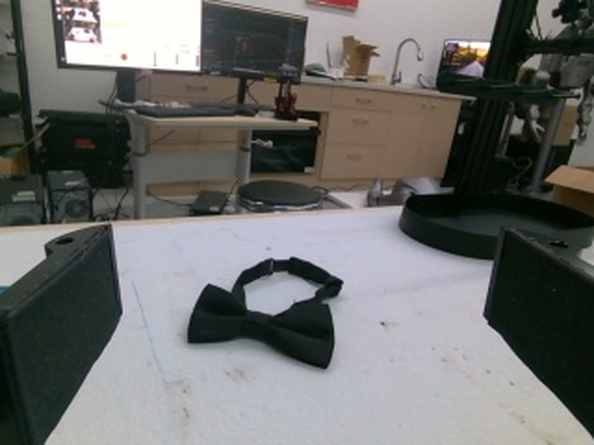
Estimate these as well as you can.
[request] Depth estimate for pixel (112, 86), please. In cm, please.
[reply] 276.6 cm
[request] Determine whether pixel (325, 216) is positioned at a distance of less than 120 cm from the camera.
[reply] Yep
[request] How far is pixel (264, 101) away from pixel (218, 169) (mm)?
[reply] 882 mm
